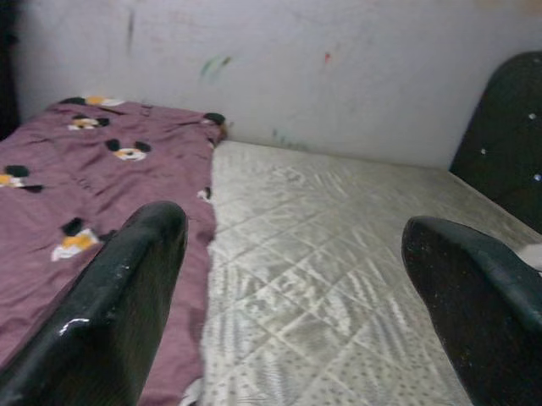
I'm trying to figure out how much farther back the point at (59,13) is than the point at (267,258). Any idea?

36.7 centimeters.

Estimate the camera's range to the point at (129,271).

6.6 centimeters.

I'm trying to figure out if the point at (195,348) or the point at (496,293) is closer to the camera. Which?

The point at (496,293).

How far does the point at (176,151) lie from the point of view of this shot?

107.8 centimeters.

